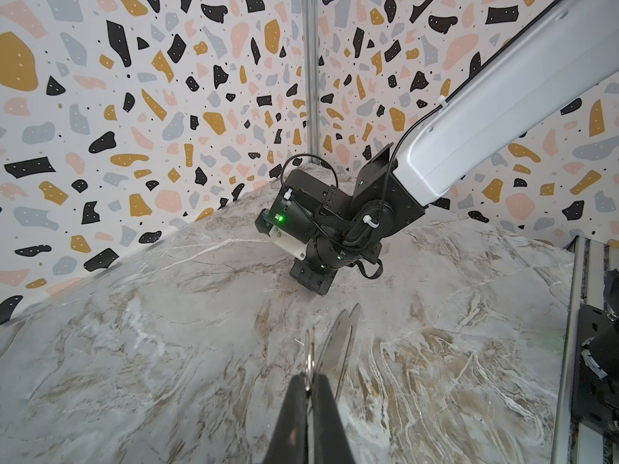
closest to cam between pixel [481, 408] and pixel [581, 103]?
pixel [481, 408]
How far does the camera sit from pixel [224, 270]? Roughly is fine.
52 centimeters
Determine whether pixel [483, 427] or pixel [40, 174] is closer to the camera.
pixel [483, 427]
What's the straight distance from pixel [581, 103] over to pixel [433, 43]? Roughly is fine.
30 centimeters
